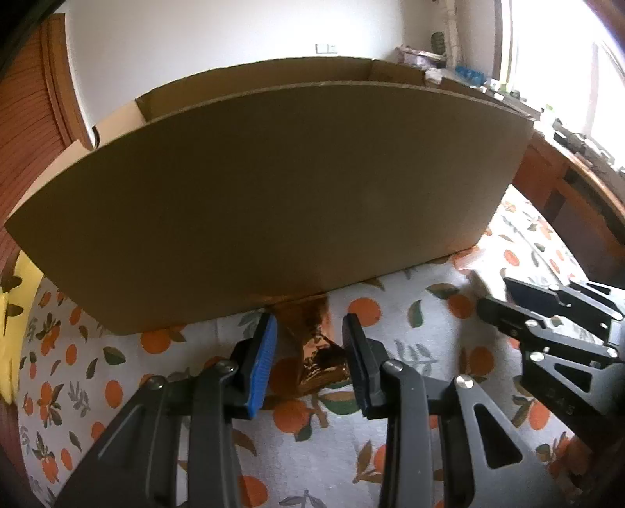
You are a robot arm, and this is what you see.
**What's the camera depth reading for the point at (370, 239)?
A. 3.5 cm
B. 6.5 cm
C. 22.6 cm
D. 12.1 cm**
D.

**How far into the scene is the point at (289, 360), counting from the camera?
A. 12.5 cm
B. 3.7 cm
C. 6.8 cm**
A.

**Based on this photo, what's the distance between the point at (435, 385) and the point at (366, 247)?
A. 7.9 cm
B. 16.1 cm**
A.

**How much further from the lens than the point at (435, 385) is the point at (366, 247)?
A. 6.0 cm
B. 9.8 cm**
A.

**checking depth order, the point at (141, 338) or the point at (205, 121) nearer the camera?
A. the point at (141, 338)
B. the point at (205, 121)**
B.

